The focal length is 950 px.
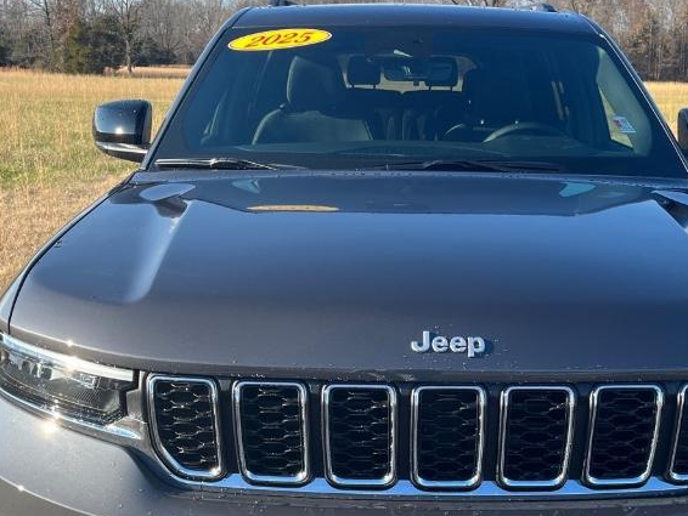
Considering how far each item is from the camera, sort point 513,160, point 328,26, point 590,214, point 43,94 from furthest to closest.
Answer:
point 43,94 → point 328,26 → point 513,160 → point 590,214

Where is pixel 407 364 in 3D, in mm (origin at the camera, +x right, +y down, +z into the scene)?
(116, 193, 1703)

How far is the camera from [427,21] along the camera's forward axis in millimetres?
3675

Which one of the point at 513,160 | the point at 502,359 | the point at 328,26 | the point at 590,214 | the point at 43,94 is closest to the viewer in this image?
the point at 502,359

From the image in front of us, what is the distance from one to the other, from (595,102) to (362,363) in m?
2.05

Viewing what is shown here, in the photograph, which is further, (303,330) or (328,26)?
(328,26)

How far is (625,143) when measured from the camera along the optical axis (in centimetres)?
318

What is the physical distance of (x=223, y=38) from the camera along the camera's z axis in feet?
12.1

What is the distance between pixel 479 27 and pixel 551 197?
1266 mm

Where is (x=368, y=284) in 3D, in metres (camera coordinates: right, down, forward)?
(0.05, 0.05, 1.90)

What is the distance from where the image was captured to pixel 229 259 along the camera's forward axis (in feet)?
6.82

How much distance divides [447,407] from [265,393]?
34 centimetres

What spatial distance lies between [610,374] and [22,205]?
9562 mm

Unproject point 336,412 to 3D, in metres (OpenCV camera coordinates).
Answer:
(-0.01, 0.28, 1.73)

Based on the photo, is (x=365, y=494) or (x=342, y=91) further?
(x=342, y=91)

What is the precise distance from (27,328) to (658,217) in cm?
156

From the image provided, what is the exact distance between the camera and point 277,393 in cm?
174

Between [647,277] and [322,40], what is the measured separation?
1.98m

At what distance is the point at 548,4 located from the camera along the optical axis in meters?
4.64

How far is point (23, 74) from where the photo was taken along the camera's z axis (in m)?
58.3

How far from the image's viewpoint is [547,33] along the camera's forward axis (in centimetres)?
365

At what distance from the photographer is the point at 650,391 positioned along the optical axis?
5.61 ft
